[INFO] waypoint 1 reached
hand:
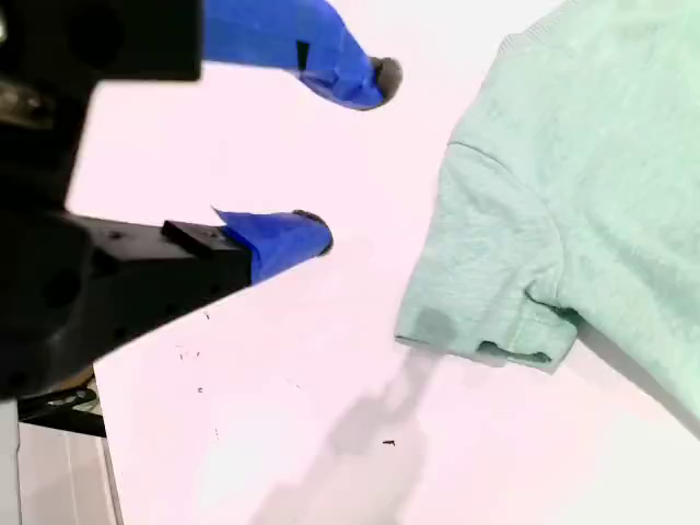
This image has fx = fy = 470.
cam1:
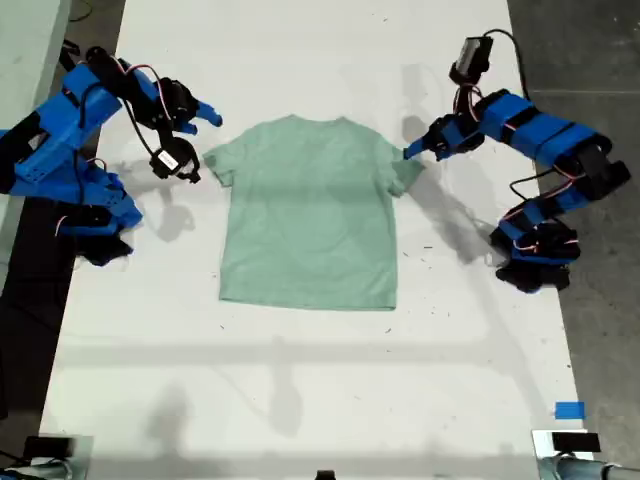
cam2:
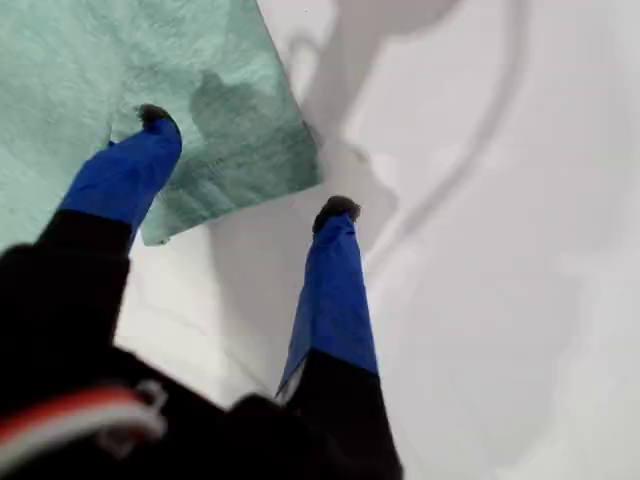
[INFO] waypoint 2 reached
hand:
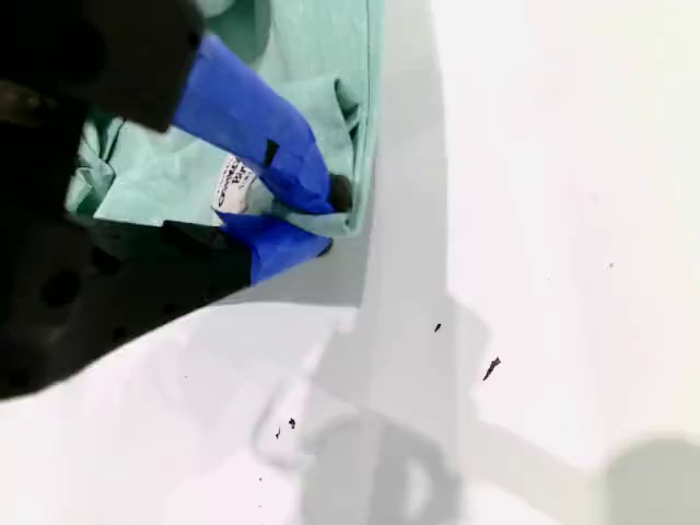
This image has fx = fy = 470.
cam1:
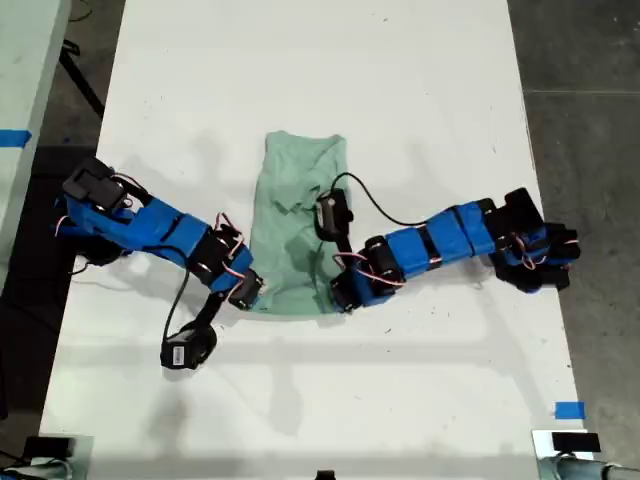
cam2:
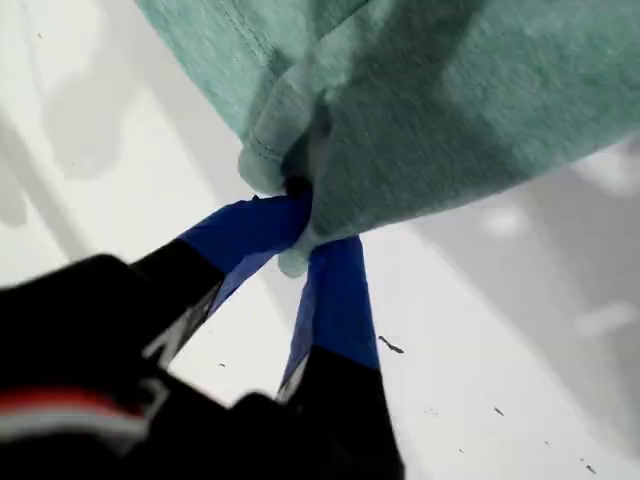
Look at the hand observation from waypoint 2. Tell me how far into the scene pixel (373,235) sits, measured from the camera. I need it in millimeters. 149
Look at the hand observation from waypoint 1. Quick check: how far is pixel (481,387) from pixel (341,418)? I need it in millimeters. 59
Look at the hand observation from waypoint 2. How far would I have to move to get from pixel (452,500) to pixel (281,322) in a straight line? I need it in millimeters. 81
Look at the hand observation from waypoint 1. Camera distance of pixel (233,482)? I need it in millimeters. 202
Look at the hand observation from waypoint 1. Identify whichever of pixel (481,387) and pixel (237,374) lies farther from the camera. pixel (237,374)
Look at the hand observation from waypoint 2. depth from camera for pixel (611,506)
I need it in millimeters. 110
